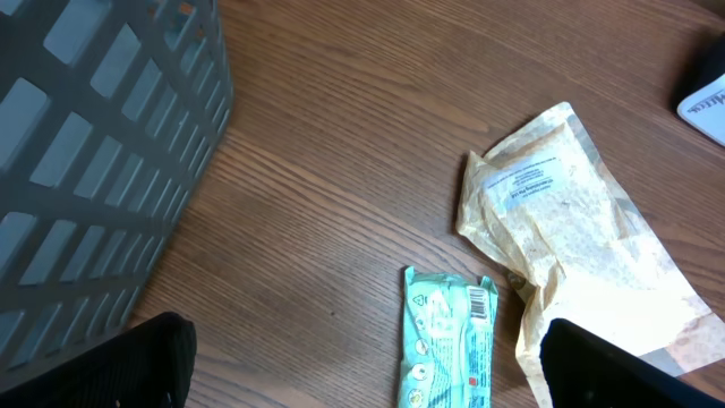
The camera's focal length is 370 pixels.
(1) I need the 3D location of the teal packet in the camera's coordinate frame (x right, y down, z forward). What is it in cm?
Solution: 6.8, 8.7, 29.5
